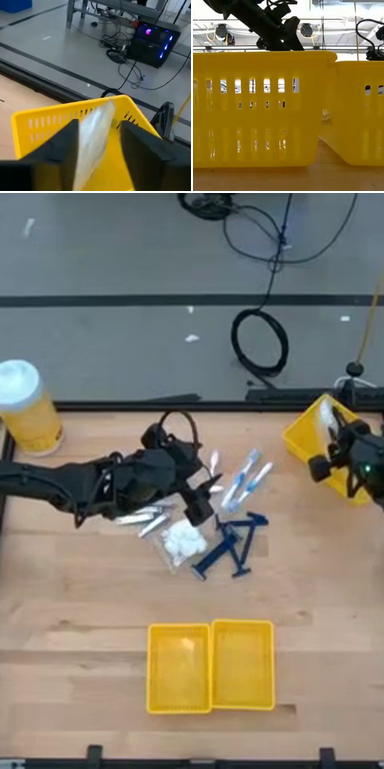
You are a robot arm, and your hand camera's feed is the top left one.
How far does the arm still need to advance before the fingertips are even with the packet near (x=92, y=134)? 1.1cm.
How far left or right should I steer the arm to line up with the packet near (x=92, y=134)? 0.3cm to the left.
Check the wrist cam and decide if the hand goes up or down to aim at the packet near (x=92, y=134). Down.
